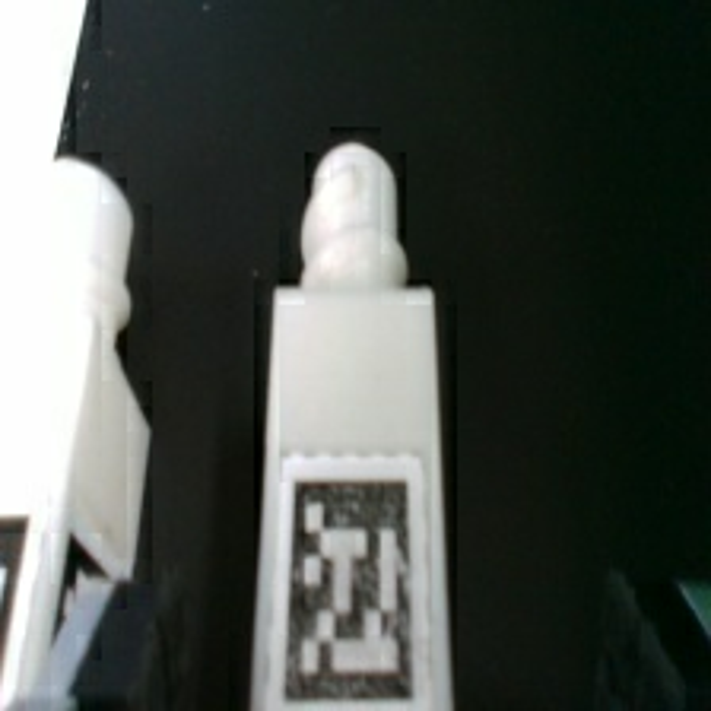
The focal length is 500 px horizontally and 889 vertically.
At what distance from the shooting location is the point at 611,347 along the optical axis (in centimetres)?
12.8

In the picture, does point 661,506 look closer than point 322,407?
No

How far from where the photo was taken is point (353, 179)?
107 millimetres

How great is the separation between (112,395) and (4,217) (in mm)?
64

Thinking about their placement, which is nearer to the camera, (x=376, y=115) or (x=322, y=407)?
(x=322, y=407)

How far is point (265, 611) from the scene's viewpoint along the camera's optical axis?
0.258ft

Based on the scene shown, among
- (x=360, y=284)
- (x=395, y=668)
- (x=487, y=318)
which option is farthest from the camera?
(x=487, y=318)

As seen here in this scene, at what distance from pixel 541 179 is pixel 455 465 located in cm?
5.7

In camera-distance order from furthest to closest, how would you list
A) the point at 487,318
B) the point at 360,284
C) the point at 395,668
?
the point at 487,318 > the point at 360,284 > the point at 395,668

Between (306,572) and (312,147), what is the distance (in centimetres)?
8.3

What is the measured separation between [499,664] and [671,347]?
6.7 cm

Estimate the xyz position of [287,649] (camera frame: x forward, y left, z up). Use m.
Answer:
(0.077, 0.011, -0.026)

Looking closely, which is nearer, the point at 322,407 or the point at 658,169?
the point at 322,407

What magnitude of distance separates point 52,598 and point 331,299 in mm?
54

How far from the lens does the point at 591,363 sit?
0.416ft

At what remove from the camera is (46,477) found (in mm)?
83

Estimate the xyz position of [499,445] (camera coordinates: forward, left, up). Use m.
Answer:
(0.120, -0.033, -0.013)

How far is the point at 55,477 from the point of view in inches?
3.29

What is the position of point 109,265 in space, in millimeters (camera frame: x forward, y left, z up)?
(108, 54, 10)

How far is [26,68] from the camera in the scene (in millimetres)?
150

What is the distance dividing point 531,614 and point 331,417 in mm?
53

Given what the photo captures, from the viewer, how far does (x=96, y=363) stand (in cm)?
9.3

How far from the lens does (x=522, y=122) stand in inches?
5.87
